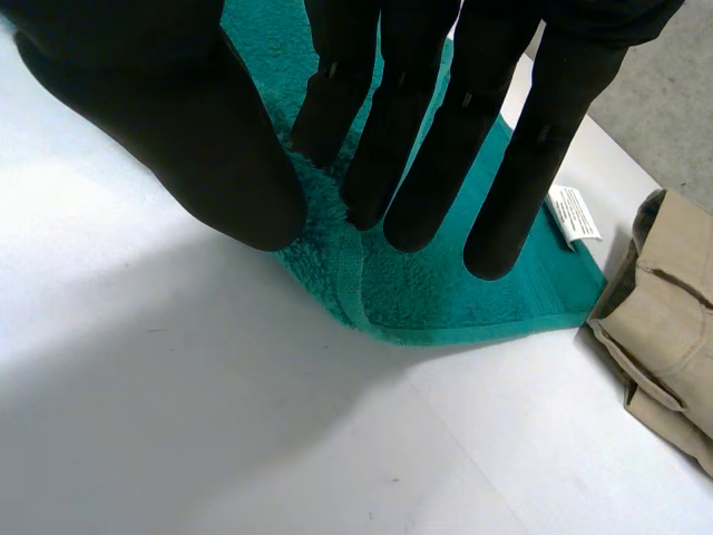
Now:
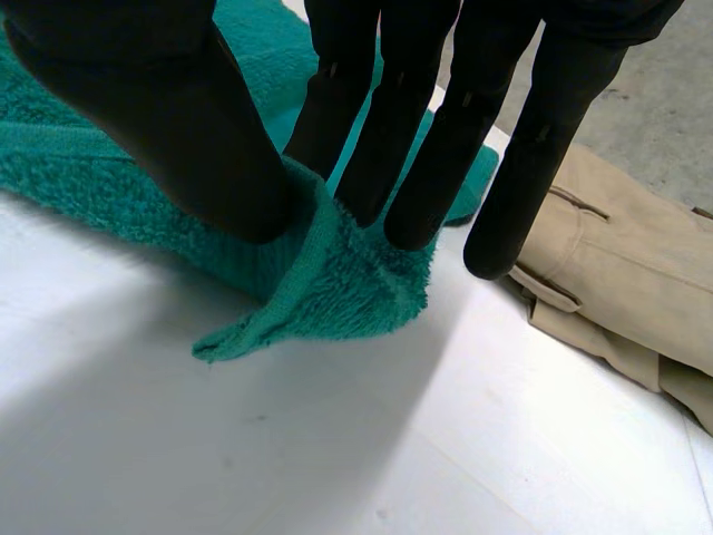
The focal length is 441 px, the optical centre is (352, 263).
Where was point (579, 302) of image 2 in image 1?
[685, 405]
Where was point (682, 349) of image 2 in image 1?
out of view
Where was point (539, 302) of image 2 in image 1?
[640, 391]
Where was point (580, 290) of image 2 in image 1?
[689, 396]
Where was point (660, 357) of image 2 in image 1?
out of view
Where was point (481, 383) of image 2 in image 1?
[574, 470]
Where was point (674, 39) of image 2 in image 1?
out of view
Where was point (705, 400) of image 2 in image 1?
out of view
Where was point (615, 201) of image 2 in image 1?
out of view
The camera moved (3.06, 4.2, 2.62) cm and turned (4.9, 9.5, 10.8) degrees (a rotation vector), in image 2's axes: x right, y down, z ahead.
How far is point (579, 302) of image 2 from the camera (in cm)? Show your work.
Same point in image 1: (685, 405)
Lens distortion: small
With the camera's turn undone = (685, 405) rotated by (-4.9, -9.5, -10.8) degrees = (610, 376)
Disparity in y = 376 − 302 = 74 px
Pixels from centre = 376 − 263 = 113 px
Depth = (focal length × move down − pixels from centre × move ahead) / disparity = (441 × 4.2 − 113 × 2.62) / 74 = (1852.2 − 296.06) / 74 = 1556.14 / 74 = 21.0 cm
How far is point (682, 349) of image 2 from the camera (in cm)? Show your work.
Same point in image 1: out of view, so can't triangulate
Depth by eye ≈ 19.8 cm
